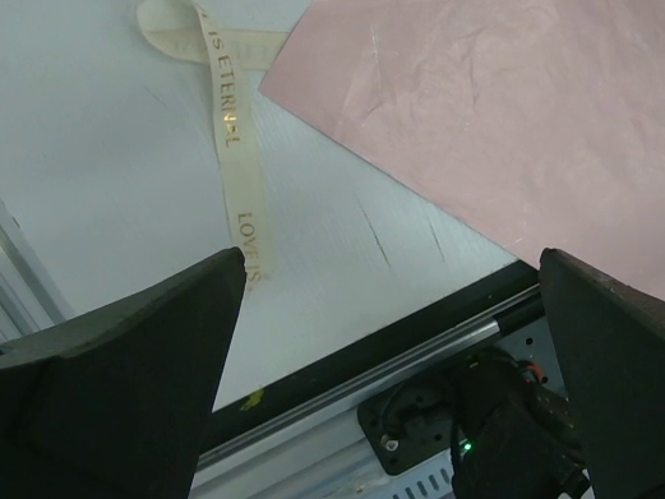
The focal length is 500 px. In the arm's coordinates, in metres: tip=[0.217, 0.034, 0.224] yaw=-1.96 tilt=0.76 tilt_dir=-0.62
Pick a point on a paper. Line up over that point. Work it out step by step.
Paper: pixel (567, 61)
Where the gripper would land: (332, 182)
Error right in the picture ≈ 0.174 m
Error up in the picture ≈ 0.087 m
Picture right, in the arm's axes = (cos(yaw), sin(yaw)) = (cos(-1.96), sin(-1.96)) = (-0.379, -0.925)
Picture up, in the arm's axes = (-sin(yaw), cos(yaw)) = (0.925, -0.379)
Move = error right * picture right + error up * picture up = 0.174 * (-0.379, -0.925) + 0.087 * (0.925, -0.379) = (0.015, -0.194) m
Target = tip + move = (0.217, 0.034) + (0.015, -0.194) = (0.232, -0.160) m
Length of the move = sqrt(0.015^2 + (-0.194)^2) = 0.195 m
Lined up before the move (within 0.02 m)? 0.195 >= 0.02, so no
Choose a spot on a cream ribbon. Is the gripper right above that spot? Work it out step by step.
Cream ribbon: pixel (230, 51)
Where the gripper would land: (332, 182)
Error right in the picture ≈ -0.064 m
Error up in the picture ≈ 0.087 m
Picture right, in the arm's axes = (cos(yaw), sin(yaw)) = (cos(-1.96), sin(-1.96)) = (-0.379, -0.925)
Picture up, in the arm's axes = (-sin(yaw), cos(yaw)) = (0.925, -0.379)
Move = error right * picture right + error up * picture up = -0.064 * (-0.379, -0.925) + 0.087 * (0.925, -0.379) = (0.105, 0.026) m
Target = tip + move = (0.217, 0.034) + (0.105, 0.026) = (0.322, 0.060) m
Length of the move = sqrt(0.105^2 + 0.026^2) = 0.108 m
Lined up (within 0.02 m)? 0.108 >= 0.02, so no
